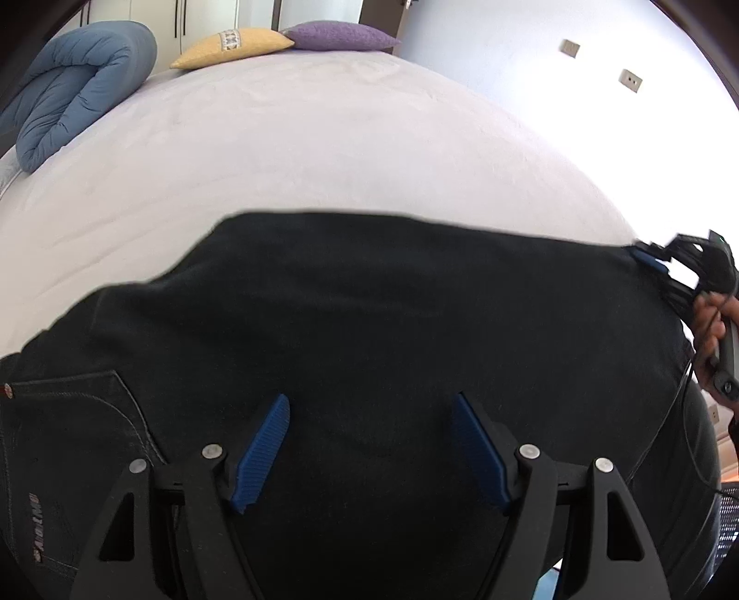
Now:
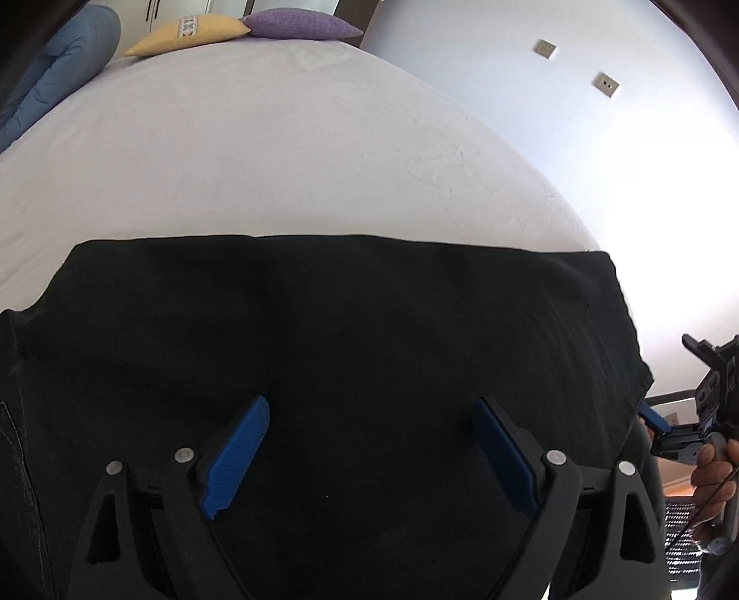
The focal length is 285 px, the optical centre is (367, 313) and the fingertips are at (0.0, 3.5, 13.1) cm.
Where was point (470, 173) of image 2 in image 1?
[537, 177]
